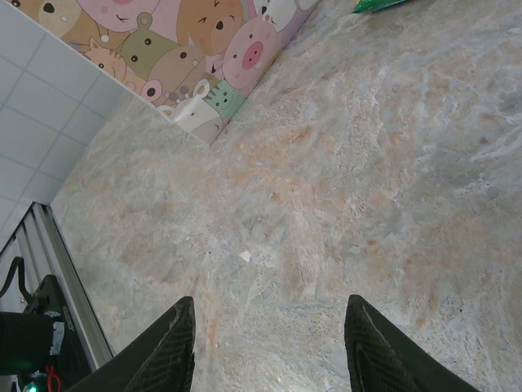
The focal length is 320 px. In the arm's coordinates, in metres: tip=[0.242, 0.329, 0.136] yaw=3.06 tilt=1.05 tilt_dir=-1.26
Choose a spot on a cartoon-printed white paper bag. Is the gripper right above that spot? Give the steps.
Cartoon-printed white paper bag: pixel (205, 49)
Spot straight below the gripper: (388, 335)
Offset right in the picture ~ -0.099 m
Offset up in the picture ~ 0.235 m
Picture right, in the arm's axes = (cos(yaw), sin(yaw)) = (cos(3.06), sin(3.06)) = (-0.997, 0.082)
Picture up, in the arm's axes = (-sin(yaw), cos(yaw)) = (-0.082, -0.997)
Move = offset right * picture right + offset up * picture up = -0.099 * (-0.997, 0.082) + 0.235 * (-0.082, -0.997) = (0.079, -0.242) m
Goal = tip + move = (0.242, 0.329) + (0.079, -0.242) = (0.321, 0.087) m
Length of the move = sqrt(0.079**2 + (-0.242)**2) = 0.255 m
Lined up (within 0.02 m)? 0.255 >= 0.02, so no
